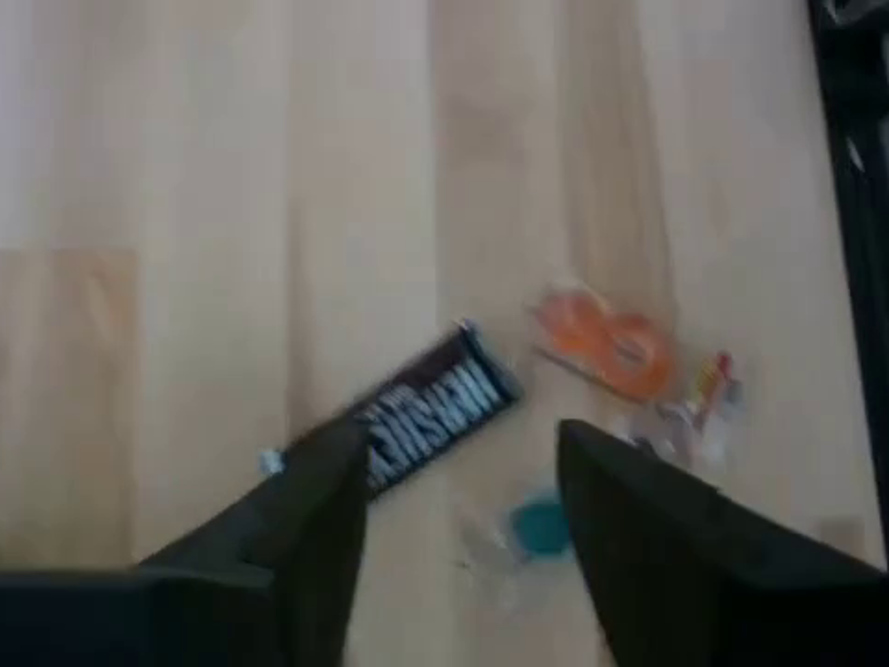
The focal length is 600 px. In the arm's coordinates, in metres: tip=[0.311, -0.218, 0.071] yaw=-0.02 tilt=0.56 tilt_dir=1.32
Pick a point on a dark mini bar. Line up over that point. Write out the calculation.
Dark mini bar: pixel (439, 408)
Spot straight below the gripper: (415, 448)
Error right in the image: about 0.008 m
Error up in the image: about 0.012 m
Image right, in the arm's axes = (cos(yaw), sin(yaw)) = (cos(-0.02), sin(-0.02)) = (1.000, -0.020)
Image up, in the arm's axes = (-sin(yaw), cos(yaw)) = (0.020, 1.000)
Move = error right * image right + error up * image up = 0.008 * (1.000, -0.020) + 0.012 * (0.020, 1.000) = (0.008, 0.012) m
New position = tip + move = (0.311, -0.218) + (0.008, 0.012) = (0.319, -0.206) m
Distance to move = sqrt(0.008^2 + 0.012^2) = 0.014 m
Lined up before the move (within 0.02 m)? 0.014 < 0.02, so yes
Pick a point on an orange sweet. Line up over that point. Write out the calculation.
Orange sweet: pixel (606, 343)
Spot straight below the gripper: (415, 448)
Error right in the image: about 0.061 m
Error up in the image: about 0.033 m
Image right, in the arm's axes = (cos(yaw), sin(yaw)) = (cos(-0.02), sin(-0.02)) = (1.000, -0.020)
Image up, in the arm's axes = (-sin(yaw), cos(yaw)) = (0.020, 1.000)
Move = error right * image right + error up * image up = 0.061 * (1.000, -0.020) + 0.033 * (0.020, 1.000) = (0.062, 0.032) m
New position = tip + move = (0.311, -0.218) + (0.062, 0.032) = (0.373, -0.186) m
Distance to move = sqrt(0.062^2 + 0.032^2) = 0.070 m
Lined up before the move (within 0.02 m)? 0.070 >= 0.02, so no
